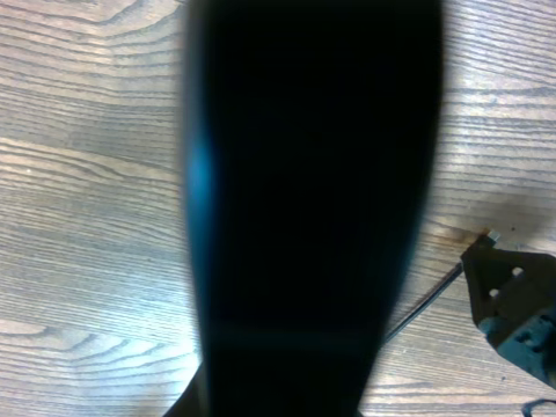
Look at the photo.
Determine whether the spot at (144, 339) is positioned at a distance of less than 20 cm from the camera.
no
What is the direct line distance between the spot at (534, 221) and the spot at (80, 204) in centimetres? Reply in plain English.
The segment joining the spot at (534, 221) and the spot at (80, 204) has a length of 39.2 cm.
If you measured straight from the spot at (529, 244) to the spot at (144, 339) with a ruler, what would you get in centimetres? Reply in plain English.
The Euclidean distance from the spot at (529, 244) to the spot at (144, 339) measures 35.9 cm.
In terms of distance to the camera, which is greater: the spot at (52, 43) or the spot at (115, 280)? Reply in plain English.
Of the two, the spot at (52, 43) and the spot at (115, 280), the farther is the spot at (115, 280).
